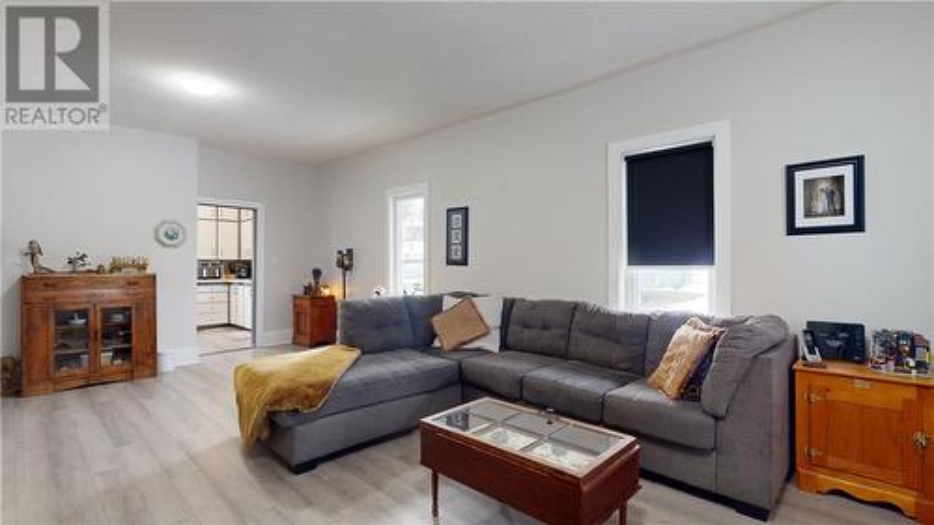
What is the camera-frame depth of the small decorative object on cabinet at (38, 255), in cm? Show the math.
Edge pixels: (30, 239), (46, 273)
Physical span across the line of sight ~ 36.3 cm
Apparent span = sqrt((46 - 30)**2 + (273 - 239)**2) = 38 px
Focal length ~ 440 px
Distance from the camera = focal length * physical span / apparent span = 440 * 36.3 / 38 = 420.3 cm
